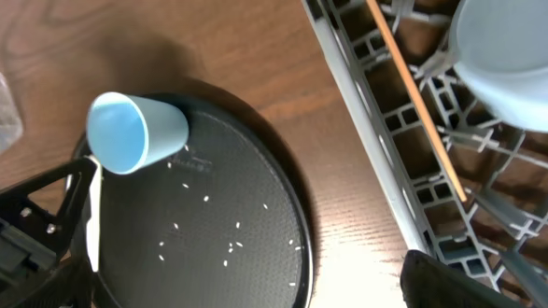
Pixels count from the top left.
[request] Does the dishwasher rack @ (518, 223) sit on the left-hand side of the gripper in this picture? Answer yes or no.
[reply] No.
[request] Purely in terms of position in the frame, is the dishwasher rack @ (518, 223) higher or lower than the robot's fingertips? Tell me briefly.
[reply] In the frame, the dishwasher rack @ (518, 223) appears higher than the robot's fingertips.
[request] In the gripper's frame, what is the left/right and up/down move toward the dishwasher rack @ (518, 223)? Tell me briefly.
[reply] Move the gripper 6.0 in right and 1.1 in down.
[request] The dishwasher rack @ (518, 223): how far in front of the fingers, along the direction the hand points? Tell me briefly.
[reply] I'd say 2.8 in.
